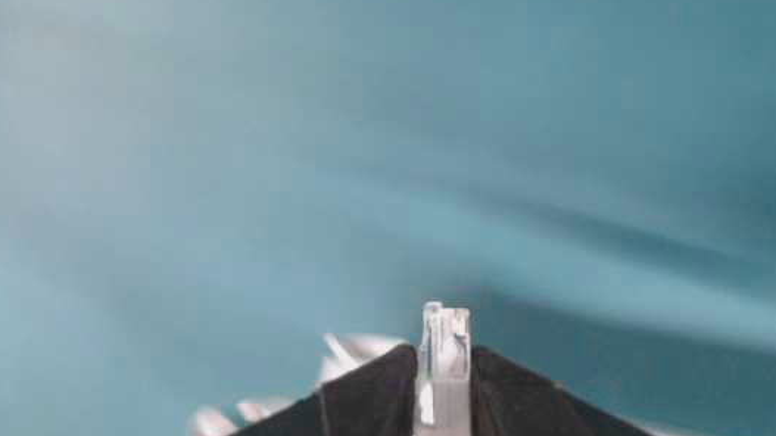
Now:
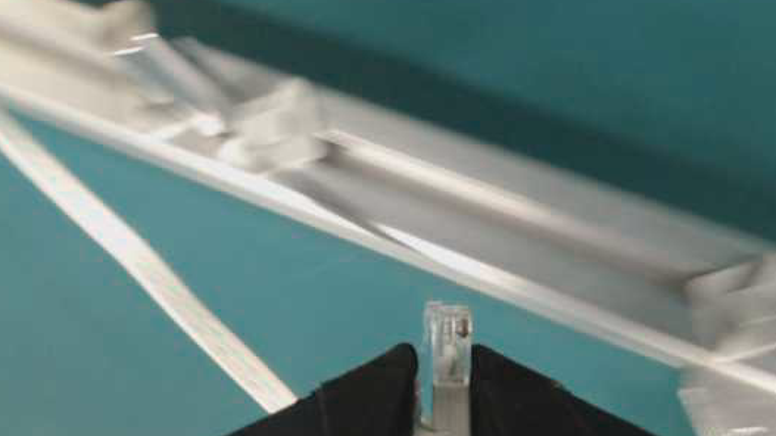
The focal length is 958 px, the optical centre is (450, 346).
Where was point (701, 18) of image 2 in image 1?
out of view
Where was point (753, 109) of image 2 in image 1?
out of view
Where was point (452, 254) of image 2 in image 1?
out of view
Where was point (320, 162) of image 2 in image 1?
out of view
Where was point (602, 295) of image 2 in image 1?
out of view
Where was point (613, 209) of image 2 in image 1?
out of view
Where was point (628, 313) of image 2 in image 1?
out of view
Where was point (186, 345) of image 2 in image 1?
out of view
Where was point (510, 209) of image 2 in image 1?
out of view
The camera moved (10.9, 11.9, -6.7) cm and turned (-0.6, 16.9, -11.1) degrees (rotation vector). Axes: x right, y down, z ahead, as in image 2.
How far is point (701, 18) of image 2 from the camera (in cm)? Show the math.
Match in image 1: out of view, so can't triangulate
Depth ≈ 24.7 cm
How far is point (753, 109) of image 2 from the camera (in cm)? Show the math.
Match in image 1: out of view, so can't triangulate
Depth ≈ 24.6 cm
